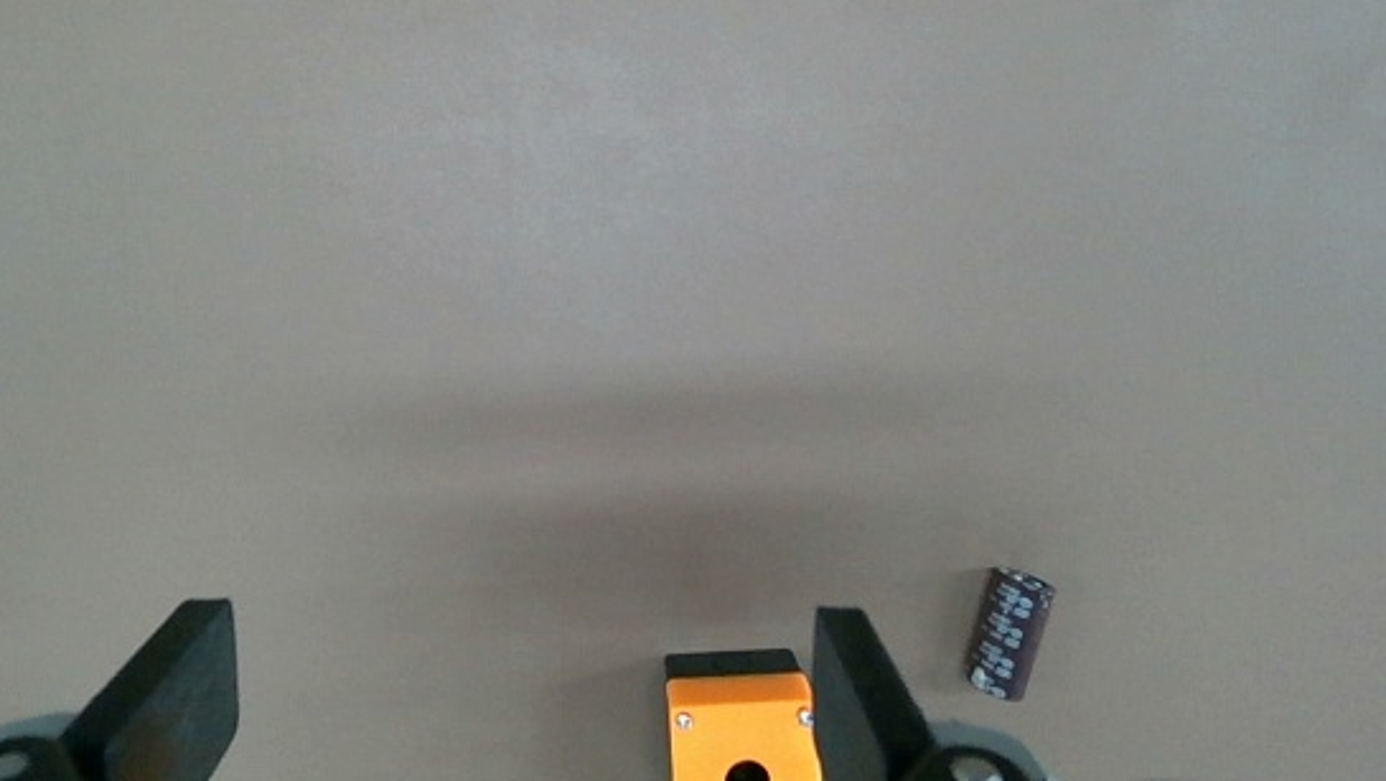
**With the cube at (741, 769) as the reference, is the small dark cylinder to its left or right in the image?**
right

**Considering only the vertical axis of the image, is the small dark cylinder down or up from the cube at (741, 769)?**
up

